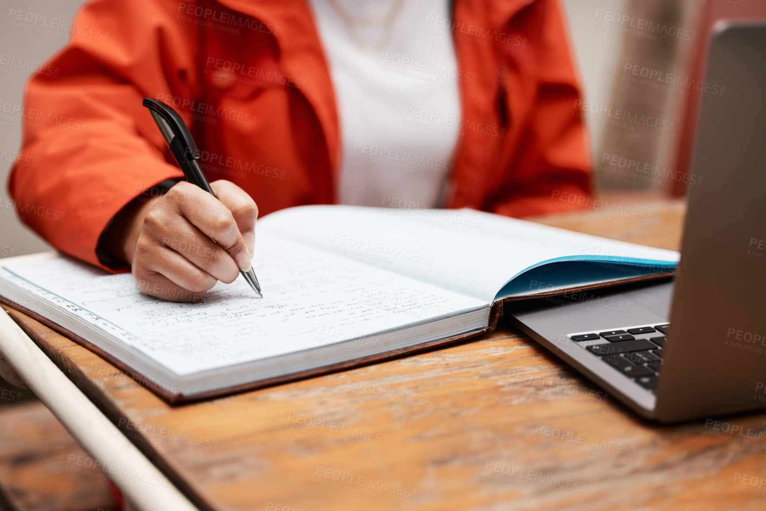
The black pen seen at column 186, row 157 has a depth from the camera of 16.6in.
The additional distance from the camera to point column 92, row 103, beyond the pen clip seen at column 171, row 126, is 5.4in.
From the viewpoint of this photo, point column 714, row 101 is 11.0in away.
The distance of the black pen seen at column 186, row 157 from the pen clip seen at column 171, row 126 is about 0.7in.
